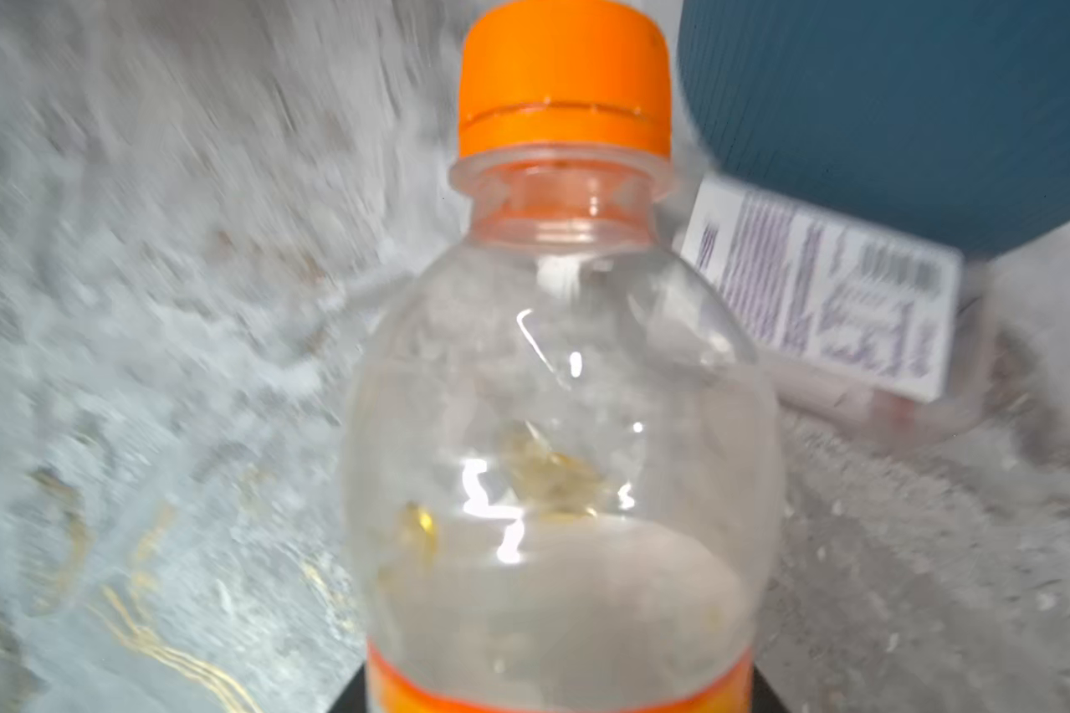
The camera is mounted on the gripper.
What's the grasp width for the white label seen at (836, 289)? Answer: About 5.3 cm, judging by the image.
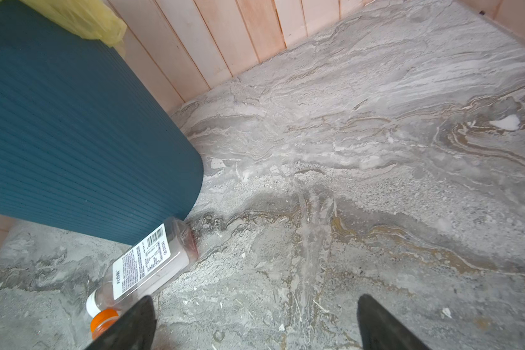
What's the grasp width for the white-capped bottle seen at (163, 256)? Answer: About 7.0 cm, judging by the image.
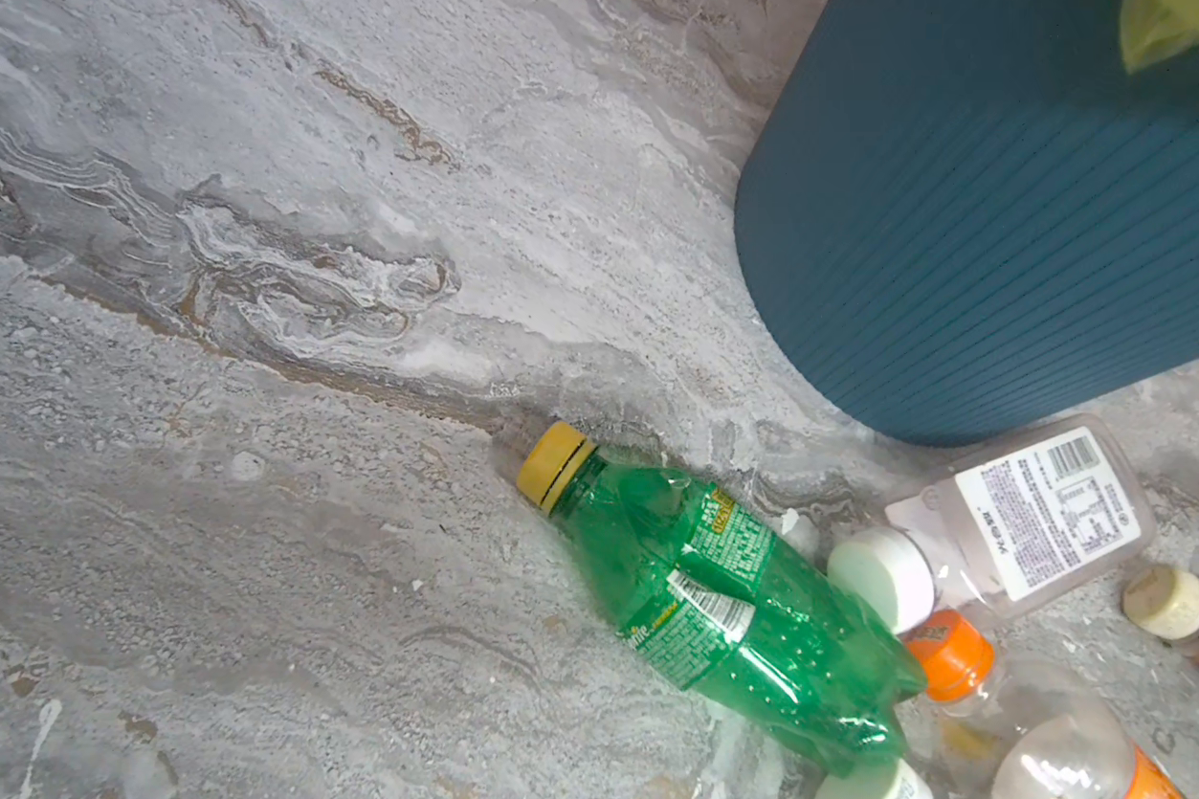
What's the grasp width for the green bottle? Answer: About 6.4 cm, judging by the image.
